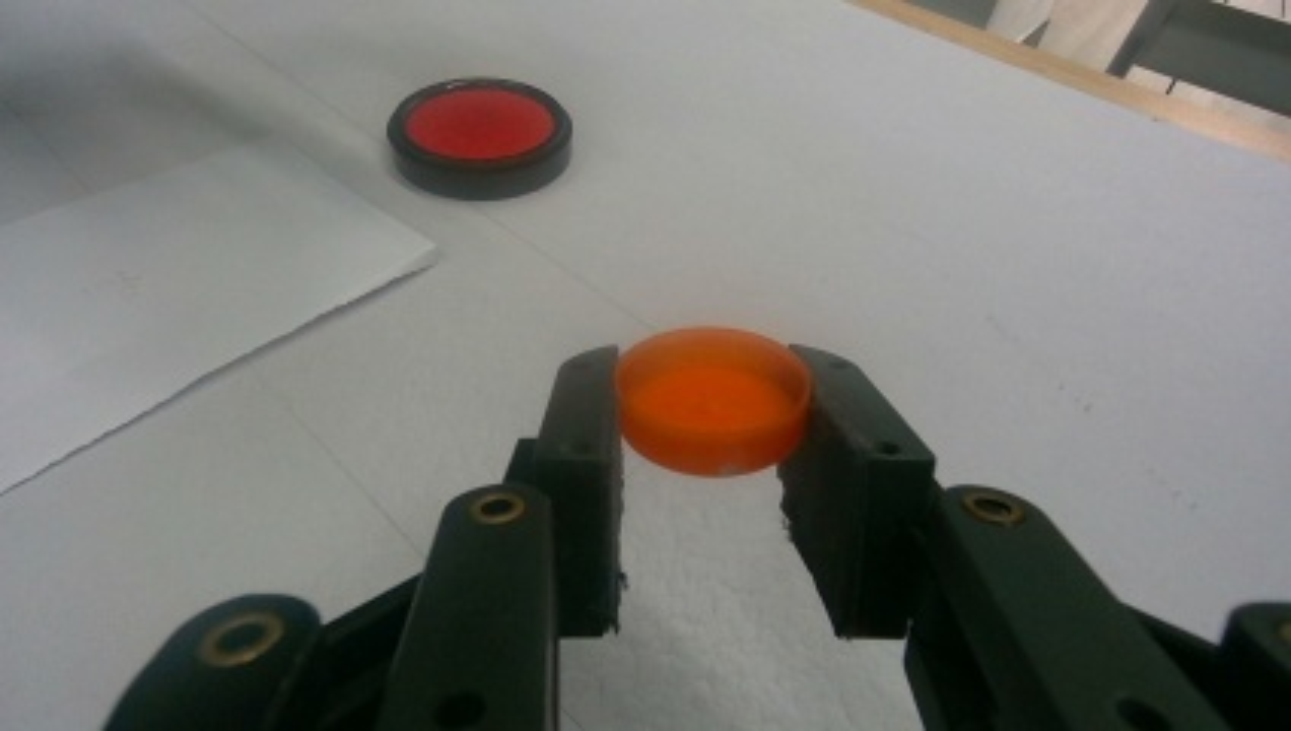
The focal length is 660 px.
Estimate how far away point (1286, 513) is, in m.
0.176
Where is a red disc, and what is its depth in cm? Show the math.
Position in the image: (476, 123)
Edge pixels: (406, 124), (555, 124)
Size in the image = 555 - 406 = 149 px
Actual size ≈ 5.5 cm
Depth = focal length * actual size / size in the image = 660 * 5.5 / 149 = 24.4 cm
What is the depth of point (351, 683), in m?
0.063
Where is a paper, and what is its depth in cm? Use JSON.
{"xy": [168, 272], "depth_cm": 20.1}
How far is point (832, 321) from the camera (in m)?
0.212
